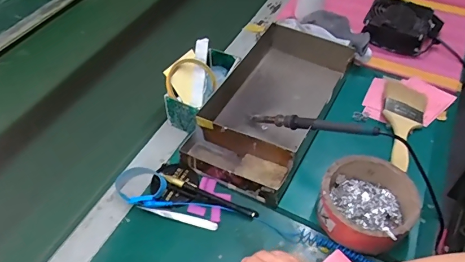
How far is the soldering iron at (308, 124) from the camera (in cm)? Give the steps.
Edges: (250, 119), (378, 128)
Actual size across the view ≈ 18.9 cm
Size in pixels = sqrt((378 - 250)^2 + (128 - 119)^2) = 128 px
Focal length ≈ 390 px
Depth = focal length * actual size / size in pixels = 390 * 18.9 / 128 = 57.6 cm
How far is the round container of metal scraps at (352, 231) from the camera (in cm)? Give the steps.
Edges: (317, 205), (421, 205)
Actual size across the view ≈ 14.0 cm
Size in pixels = 421 - 317 = 104 px
Depth = focal length * actual size / size in pixels = 390 * 14.0 / 104 = 52.5 cm
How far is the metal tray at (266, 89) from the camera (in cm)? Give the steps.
Edges: (304, 32), (224, 185)
Actual size across the view ≈ 28.7 cm
Size in pixels = sqrt((304 - 224)^2 + (185 - 32)^2) = 173 px
Depth = focal length * actual size / size in pixels = 390 * 28.7 / 173 = 64.7 cm
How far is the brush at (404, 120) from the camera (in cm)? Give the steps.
Edges: (407, 86), (392, 164)
Actual size across the view ≈ 13.1 cm
Size in pixels = sqrt((407 - 392)^2 + (164 - 86)^2) = 79 px
Depth = focal length * actual size / size in pixels = 390 * 13.1 / 79 = 64.7 cm
